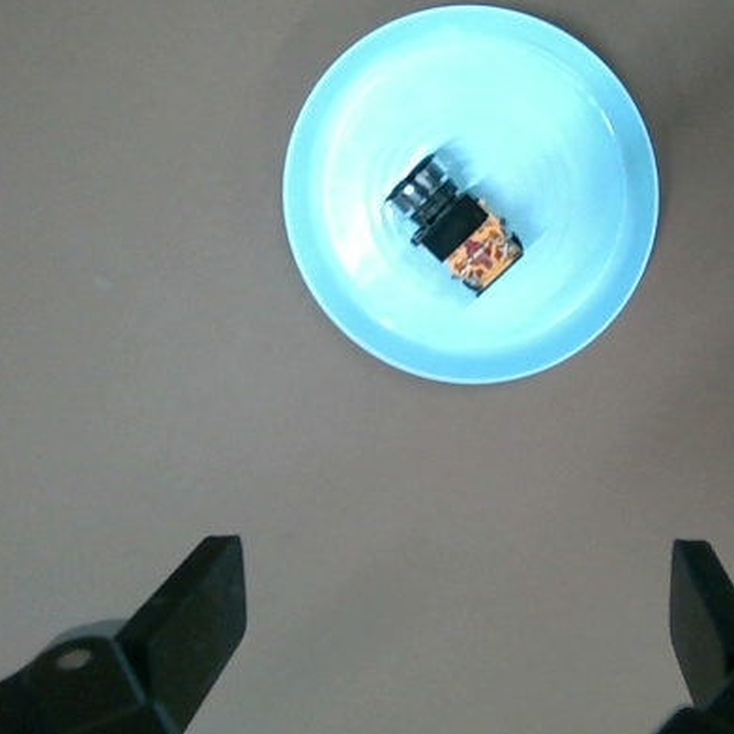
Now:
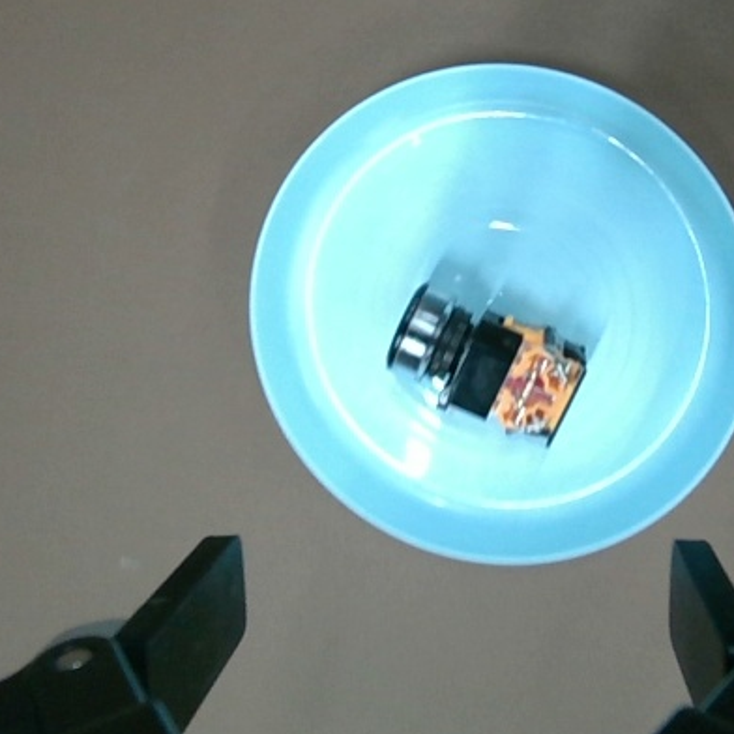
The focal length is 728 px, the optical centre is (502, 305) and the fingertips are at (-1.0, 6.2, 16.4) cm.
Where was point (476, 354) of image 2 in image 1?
[453, 215]
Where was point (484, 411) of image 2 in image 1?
[442, 256]
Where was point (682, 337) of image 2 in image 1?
[594, 254]
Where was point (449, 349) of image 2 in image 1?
[435, 205]
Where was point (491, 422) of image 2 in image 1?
[444, 266]
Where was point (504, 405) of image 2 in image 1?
[458, 258]
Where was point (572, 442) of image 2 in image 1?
[495, 303]
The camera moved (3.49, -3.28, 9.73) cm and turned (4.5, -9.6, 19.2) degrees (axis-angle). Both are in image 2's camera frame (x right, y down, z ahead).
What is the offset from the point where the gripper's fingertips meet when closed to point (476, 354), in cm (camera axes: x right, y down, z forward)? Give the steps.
Match in image 1: (453, 215)
Lens distortion: small
Corrected for the turn = (453, 215) rotated by (-4.5, 9.6, -19.2) degrees = (556, 272)
Disparity in y = 272 − 354 = -82 px
Pixels from centre = 272 − 305 = -33 px
Depth = (focal length × move down − pixels from centre × move ahead) ÷ disparity = (728 × (-3.28) − (-33) × 9.73) ÷ (-82) = (-2387.84 − (-321.09)) ÷ (-82) = -2066.75 ÷ (-82) = 25.2 cm
Right of the camera = (x − centre x) × depth ÷ focal length = (476 − 502) × 25.2 ÷ 728 = -0.9 cm
Down from the camera = (y − centre y) × depth ÷ focal length = (354 − 305) × 25.2 ÷ 728 = 1.7 cm
Offset = (right, down, depth) − fingertips = (-0.9, 1.7, 25.2) − (-1.0, 6.2, 16.4) = (0.1, -4.5, 8.8) cm
Would closing now pinch that exact spot? no
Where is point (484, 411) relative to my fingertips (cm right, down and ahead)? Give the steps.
Match in image 1: (442, 256)
Lens distortion: small
Corrected for the turn = (442, 256) rotated by (-4.5, 9.6, -19.2) degrees = (559, 314)
Disparity in y = 314 − 411 = -97 px
Pixels from centre = 314 − 305 = 9 px
Depth = (focal length × move down − pixels from centre × move ahead) ÷ disparity = (728 × (-3.28) − 9 × 9.73) ÷ (-97) = (-2387.84 − 87.57) ÷ (-97) = -2475.41 ÷ (-97) = 25.5 cm
Right of the camera = (x − centre x) × depth ÷ focal length = (484 − 502) × 25.5 ÷ 728 = -0.6 cm
Down from the camera = (y − centre y) × depth ÷ focal length = (411 − 305) × 25.5 ÷ 728 = 3.7 cm
Offset = (right, down, depth) − fingertips = (-0.6, 3.7, 25.5) − (-1.0, 6.2, 16.4) = (0.4, -2.5, 9.1) cm
Would closing now pinch that exact spot? no
